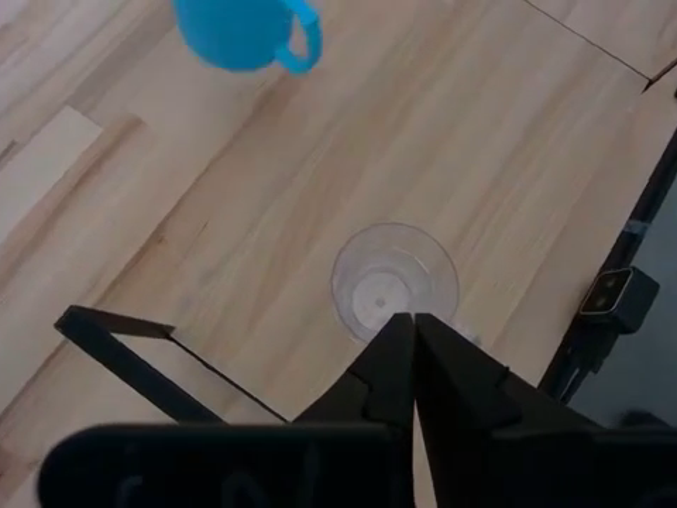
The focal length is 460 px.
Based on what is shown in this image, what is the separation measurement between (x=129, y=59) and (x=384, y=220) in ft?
0.93

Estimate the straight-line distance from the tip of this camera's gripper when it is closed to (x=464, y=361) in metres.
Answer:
0.03

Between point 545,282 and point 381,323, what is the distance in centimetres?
16.1

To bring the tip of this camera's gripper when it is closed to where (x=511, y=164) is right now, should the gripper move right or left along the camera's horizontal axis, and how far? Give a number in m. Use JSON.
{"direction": "right", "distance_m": 0.124}

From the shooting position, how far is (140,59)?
43.1cm

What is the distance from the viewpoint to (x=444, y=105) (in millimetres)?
378

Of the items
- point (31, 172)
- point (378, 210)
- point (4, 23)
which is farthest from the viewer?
point (4, 23)

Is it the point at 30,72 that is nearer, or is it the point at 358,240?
the point at 358,240

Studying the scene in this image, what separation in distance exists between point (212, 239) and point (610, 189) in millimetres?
367

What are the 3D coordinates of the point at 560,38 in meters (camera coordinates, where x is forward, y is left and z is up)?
(0.394, -0.199, 0.193)

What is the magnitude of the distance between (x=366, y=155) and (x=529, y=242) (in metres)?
0.15

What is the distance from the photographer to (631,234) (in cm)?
40.4

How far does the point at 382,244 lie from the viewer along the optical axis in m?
0.35

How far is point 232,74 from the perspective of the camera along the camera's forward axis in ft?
1.41

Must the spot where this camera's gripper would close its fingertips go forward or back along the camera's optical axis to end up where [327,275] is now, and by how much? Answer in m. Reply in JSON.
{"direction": "forward", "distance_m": 0.237}

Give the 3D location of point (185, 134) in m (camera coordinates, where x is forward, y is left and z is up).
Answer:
(0.415, 0.135, 0.105)

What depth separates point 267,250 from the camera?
1.140ft

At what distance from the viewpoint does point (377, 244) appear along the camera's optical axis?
35.2cm

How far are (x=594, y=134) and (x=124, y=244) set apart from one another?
40.7 cm

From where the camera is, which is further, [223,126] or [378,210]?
[223,126]

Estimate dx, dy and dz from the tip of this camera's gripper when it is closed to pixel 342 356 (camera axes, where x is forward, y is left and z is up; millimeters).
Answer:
(226, 15, -55)

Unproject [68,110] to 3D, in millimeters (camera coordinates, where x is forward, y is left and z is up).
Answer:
(418, 237, 126)

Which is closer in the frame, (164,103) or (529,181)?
(529,181)

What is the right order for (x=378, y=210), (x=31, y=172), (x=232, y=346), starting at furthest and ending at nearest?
(x=31, y=172)
(x=378, y=210)
(x=232, y=346)

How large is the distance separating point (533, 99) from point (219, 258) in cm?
30.0

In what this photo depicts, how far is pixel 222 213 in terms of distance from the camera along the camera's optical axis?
15.71 inches

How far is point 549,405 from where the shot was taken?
0.199ft
